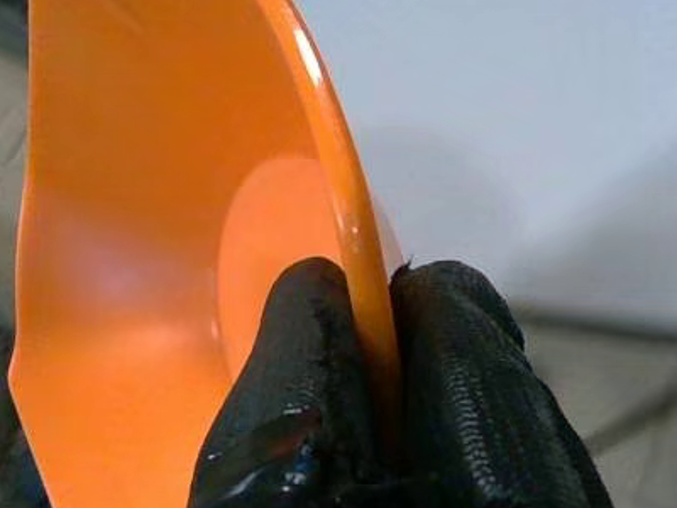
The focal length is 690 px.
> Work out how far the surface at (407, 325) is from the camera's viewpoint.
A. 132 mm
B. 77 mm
B.
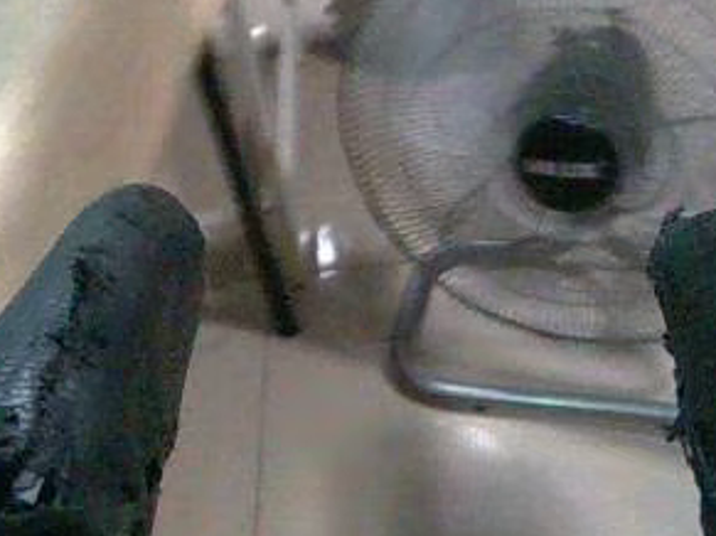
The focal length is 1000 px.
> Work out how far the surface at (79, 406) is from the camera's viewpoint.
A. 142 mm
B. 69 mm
B.
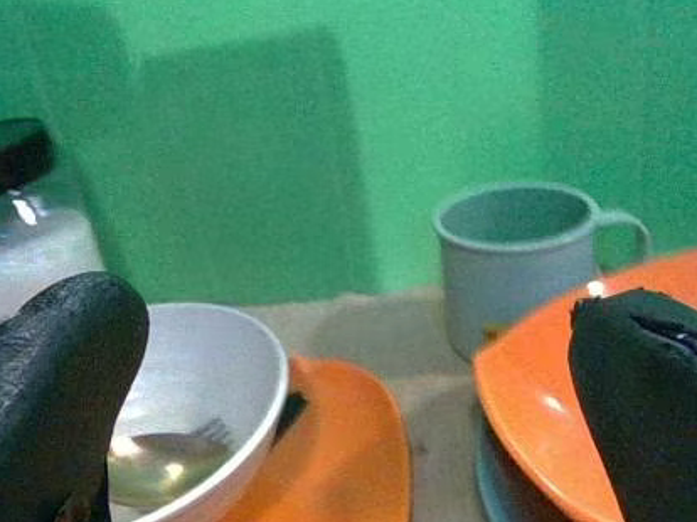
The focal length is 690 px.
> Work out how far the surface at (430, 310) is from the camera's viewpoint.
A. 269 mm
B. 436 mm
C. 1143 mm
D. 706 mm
B.
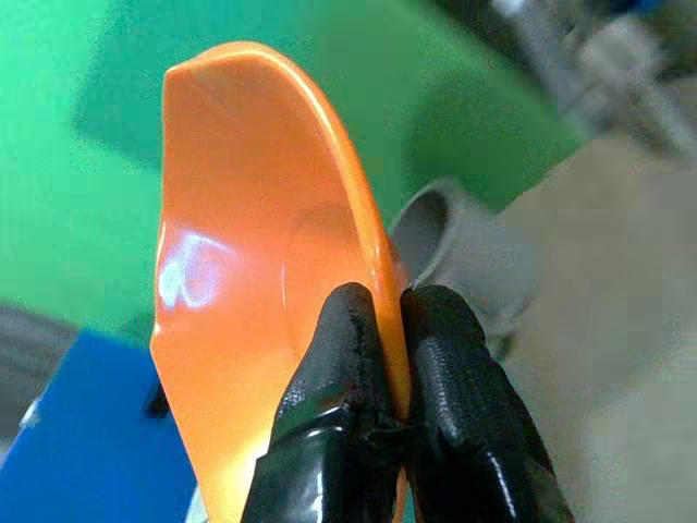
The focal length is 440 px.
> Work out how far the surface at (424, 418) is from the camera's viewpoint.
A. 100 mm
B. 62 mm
B.
